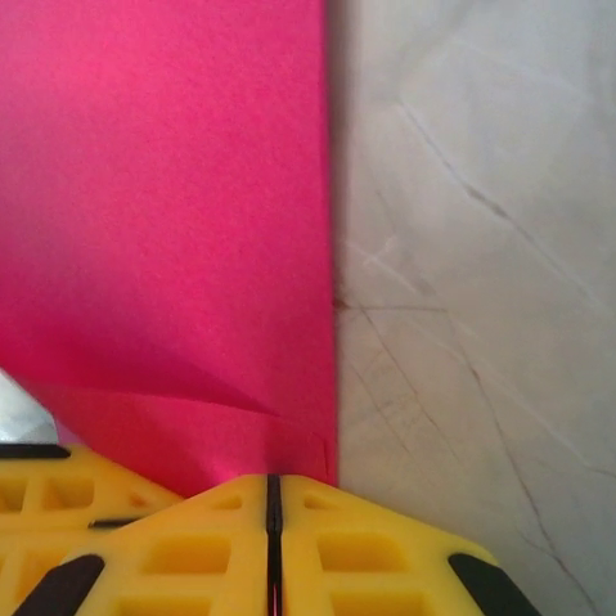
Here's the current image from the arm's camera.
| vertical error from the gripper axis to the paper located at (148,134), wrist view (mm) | up: 62 |
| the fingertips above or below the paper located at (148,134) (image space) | below |
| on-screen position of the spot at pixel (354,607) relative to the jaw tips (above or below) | below |
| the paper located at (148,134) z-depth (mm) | 78 |
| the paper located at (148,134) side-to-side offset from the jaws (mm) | left: 20 |
